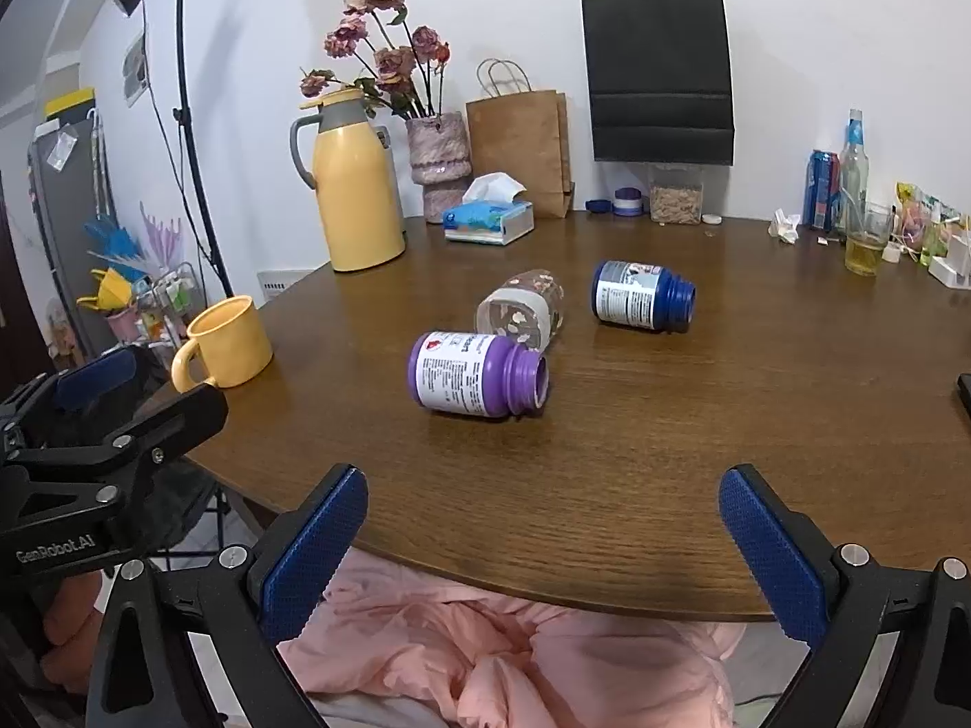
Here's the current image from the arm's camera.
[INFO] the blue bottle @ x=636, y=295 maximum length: 10.0 cm.
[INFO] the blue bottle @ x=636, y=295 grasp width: 6.3 cm.
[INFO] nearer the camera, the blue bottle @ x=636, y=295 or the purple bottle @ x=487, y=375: The purple bottle.
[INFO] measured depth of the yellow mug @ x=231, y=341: 37.6 cm.
